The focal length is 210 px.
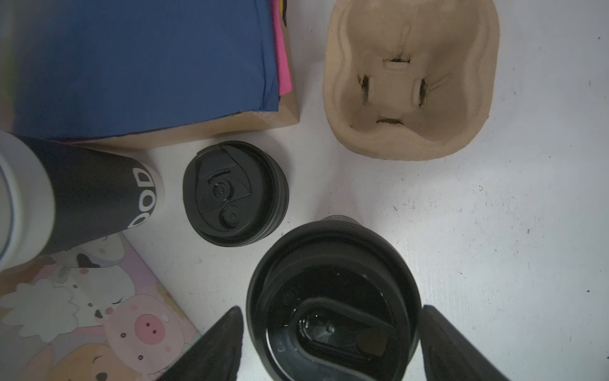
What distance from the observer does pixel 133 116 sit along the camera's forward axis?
160mm

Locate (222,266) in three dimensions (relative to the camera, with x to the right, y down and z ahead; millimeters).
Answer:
(-94, 71, 225)

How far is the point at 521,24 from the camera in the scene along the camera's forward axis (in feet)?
0.622

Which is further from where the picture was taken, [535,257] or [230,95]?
[535,257]

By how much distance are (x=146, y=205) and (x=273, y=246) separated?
16.4 cm

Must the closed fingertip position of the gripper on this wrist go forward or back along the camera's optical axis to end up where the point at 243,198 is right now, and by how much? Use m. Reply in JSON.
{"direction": "forward", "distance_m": 0.078}

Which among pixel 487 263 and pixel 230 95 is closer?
pixel 230 95

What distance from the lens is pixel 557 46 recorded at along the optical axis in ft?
0.617

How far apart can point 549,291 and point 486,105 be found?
7.51 inches

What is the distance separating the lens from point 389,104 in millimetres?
182

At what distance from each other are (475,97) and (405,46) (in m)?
0.069

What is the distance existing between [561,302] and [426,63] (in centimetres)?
24.0

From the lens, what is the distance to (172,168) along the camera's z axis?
0.731 feet

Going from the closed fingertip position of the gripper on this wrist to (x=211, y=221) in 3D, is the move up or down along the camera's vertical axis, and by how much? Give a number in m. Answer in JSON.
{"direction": "up", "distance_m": 0.030}

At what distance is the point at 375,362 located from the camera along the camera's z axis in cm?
9.1

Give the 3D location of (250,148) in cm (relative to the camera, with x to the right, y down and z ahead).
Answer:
(-5.2, -3.7, 18.2)

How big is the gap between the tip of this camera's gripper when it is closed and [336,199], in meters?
0.126

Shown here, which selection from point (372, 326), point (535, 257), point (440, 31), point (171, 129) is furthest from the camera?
point (535, 257)

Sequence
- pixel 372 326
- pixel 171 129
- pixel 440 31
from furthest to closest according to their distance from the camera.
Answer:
pixel 171 129 → pixel 440 31 → pixel 372 326

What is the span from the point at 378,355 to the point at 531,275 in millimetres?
207

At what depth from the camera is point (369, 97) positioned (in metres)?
0.182

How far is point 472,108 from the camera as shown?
0.433ft

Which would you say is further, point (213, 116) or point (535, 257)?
point (535, 257)

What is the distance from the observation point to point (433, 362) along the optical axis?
0.079 meters

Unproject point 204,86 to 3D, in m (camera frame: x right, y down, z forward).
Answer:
(-0.077, -0.072, 0.153)

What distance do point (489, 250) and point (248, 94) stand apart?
0.808 ft

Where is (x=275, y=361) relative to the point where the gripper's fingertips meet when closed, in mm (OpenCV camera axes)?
(-21, 18, 0)
